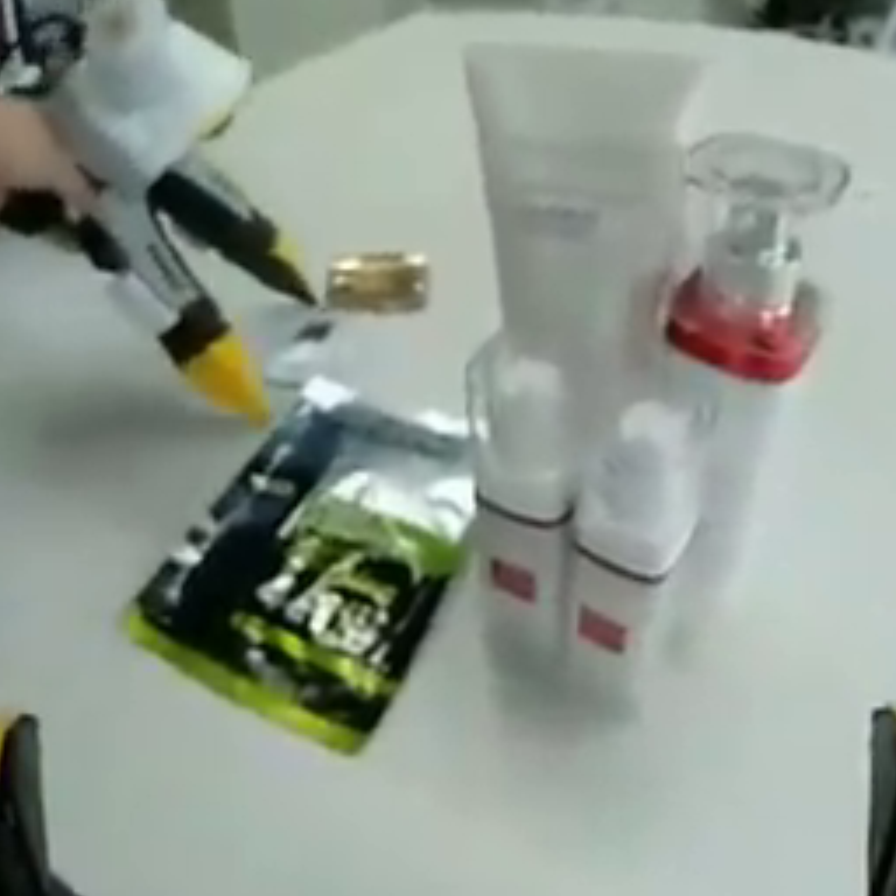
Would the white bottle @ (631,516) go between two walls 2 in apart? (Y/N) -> Y.
